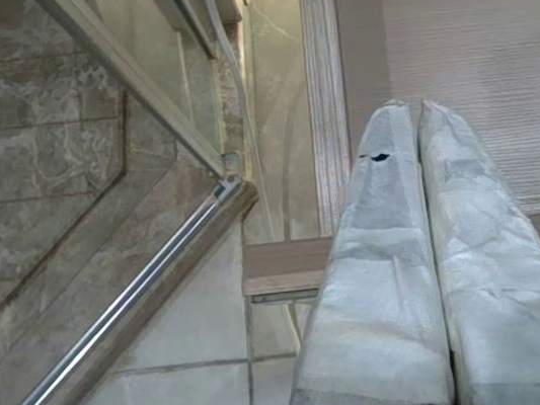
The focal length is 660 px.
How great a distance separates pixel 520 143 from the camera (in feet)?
1.37

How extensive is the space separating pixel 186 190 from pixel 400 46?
0.945 ft

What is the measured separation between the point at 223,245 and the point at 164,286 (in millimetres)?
68

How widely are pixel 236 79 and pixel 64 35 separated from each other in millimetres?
193

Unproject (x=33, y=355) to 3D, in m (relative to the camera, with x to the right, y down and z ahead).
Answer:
(-0.209, 0.136, 0.632)

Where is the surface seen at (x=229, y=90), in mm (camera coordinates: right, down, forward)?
(-41, -114, 677)

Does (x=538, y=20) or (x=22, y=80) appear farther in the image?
(x=22, y=80)

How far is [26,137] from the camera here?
697mm

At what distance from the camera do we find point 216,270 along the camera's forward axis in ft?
2.18

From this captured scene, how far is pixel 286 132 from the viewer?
70.0 cm

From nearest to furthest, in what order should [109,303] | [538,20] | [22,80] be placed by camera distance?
[538,20], [109,303], [22,80]

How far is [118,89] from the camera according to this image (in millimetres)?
697

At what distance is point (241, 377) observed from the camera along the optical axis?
638 mm

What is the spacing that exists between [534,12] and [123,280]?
0.43 meters

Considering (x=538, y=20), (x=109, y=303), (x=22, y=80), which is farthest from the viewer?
(x=22, y=80)

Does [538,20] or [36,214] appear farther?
[36,214]

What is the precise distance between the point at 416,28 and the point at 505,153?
104 millimetres

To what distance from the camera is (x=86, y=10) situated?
354mm

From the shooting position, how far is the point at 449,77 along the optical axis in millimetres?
430

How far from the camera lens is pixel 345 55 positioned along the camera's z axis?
0.44 meters

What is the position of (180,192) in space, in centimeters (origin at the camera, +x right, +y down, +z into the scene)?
(-8.5, -1.0, 65.1)

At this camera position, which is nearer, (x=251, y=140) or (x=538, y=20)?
(x=538, y=20)

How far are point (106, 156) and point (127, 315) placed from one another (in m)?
0.16
